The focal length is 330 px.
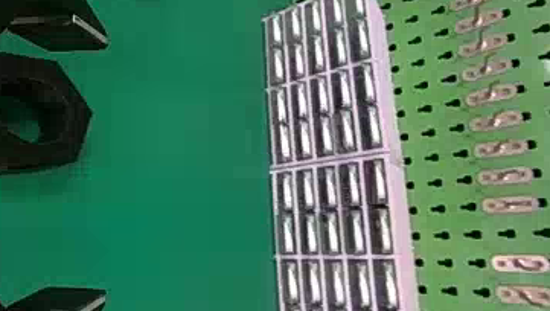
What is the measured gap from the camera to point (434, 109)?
2.160ft

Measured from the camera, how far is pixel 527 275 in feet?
1.778

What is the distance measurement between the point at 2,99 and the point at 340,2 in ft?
1.818

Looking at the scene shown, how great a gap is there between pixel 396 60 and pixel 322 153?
285 millimetres

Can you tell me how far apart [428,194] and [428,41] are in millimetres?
310

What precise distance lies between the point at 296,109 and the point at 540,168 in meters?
0.428

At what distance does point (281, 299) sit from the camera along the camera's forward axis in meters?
0.591

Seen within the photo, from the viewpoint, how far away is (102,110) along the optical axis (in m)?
0.349

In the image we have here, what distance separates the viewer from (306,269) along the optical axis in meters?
0.575

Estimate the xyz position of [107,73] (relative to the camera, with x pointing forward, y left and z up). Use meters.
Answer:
(0.361, 0.186, 0.090)

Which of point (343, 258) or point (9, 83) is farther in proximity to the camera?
point (343, 258)

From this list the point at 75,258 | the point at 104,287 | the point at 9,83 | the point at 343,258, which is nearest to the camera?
the point at 9,83

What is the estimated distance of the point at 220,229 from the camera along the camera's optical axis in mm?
490

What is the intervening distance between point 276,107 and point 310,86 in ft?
0.253

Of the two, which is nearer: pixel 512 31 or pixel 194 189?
pixel 194 189

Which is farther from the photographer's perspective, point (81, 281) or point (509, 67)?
point (509, 67)

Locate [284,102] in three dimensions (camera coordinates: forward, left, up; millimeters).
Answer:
(654, -17, 103)

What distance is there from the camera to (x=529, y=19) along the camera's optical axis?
1.986 ft

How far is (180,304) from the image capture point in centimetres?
40.2

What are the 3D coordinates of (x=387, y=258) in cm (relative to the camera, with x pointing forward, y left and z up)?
(51.2, -17.6, -16.1)

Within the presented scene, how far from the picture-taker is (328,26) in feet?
2.077

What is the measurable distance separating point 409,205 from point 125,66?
1.814 ft

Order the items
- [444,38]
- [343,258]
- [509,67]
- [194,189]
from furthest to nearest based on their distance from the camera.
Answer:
[444,38] → [509,67] → [343,258] → [194,189]
